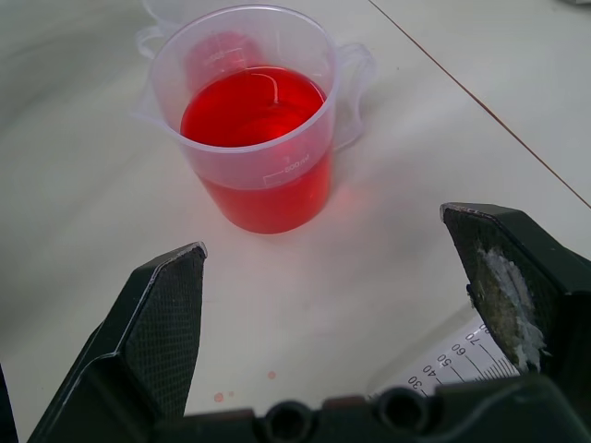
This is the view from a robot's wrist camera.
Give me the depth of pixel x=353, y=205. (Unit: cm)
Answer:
Estimated at 24.5cm.
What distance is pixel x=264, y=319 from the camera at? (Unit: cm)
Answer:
It's 21.7cm away.
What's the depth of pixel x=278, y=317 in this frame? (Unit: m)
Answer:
0.217m.
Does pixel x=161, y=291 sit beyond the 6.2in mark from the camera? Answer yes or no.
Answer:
no
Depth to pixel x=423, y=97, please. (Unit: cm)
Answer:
About 27.6cm.
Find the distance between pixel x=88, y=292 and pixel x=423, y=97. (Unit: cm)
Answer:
I'd say 27.2cm.
